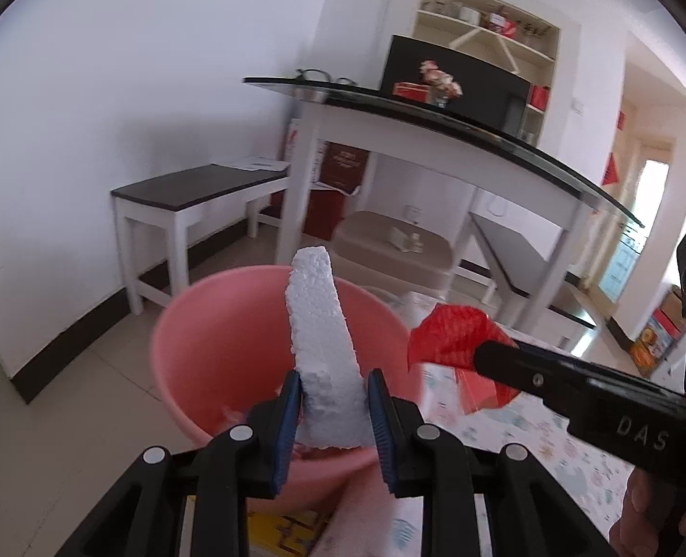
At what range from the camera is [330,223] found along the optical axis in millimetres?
1692

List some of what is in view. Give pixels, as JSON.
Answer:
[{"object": "tiled floor", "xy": [75, 386]}]

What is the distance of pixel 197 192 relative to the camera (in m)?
0.717

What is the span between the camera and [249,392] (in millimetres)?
335

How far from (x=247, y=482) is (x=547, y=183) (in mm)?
634

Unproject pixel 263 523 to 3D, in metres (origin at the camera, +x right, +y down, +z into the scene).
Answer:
(-0.096, 0.292, 0.253)

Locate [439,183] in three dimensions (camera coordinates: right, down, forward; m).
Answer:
(0.564, -0.568, 1.614)

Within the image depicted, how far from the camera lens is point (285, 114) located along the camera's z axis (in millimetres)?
1477

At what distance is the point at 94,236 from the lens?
631 millimetres

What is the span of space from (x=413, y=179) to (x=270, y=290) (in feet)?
5.074

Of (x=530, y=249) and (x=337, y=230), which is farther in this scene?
(x=530, y=249)

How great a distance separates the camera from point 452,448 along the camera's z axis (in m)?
0.067

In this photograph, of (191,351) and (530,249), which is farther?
(530,249)

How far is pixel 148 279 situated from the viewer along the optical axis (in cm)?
91.7

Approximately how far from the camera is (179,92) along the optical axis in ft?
2.440

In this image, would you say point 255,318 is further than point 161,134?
No

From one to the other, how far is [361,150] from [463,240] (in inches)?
28.62

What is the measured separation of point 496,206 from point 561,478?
5.129 ft
